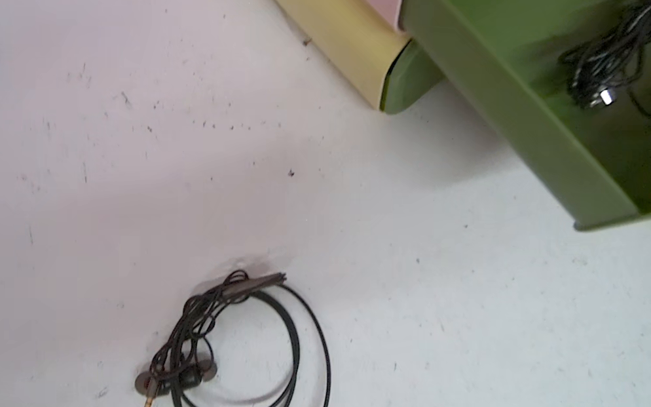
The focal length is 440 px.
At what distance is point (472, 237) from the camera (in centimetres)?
27.5

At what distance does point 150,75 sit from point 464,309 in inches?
10.20

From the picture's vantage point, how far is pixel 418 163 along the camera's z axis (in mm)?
289

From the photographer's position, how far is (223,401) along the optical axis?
0.817 feet

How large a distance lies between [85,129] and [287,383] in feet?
0.705

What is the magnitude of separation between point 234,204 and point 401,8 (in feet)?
0.491

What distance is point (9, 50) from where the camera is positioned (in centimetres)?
32.2

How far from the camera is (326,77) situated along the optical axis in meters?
0.309

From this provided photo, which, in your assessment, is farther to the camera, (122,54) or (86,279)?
(122,54)

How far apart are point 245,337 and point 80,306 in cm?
10.7

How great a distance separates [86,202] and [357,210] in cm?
18.1

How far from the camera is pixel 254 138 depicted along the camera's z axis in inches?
11.66

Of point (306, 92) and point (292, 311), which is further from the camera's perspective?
point (306, 92)

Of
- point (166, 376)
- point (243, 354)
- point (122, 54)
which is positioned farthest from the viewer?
point (122, 54)

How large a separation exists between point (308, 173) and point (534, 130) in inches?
5.66

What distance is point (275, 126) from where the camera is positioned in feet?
0.980

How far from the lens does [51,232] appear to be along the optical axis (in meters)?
0.279

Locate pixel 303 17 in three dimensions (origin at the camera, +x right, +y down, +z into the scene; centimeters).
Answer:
(-1.5, -11.2, 28.2)

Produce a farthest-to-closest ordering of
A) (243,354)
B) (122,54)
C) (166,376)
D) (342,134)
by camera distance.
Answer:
(122,54)
(342,134)
(243,354)
(166,376)

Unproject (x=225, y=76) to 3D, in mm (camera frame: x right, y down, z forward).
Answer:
(-73, -86, 311)

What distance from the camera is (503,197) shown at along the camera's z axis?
0.282 m

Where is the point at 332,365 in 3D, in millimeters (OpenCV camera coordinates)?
(3, 87, 254)

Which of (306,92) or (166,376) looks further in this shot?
(306,92)
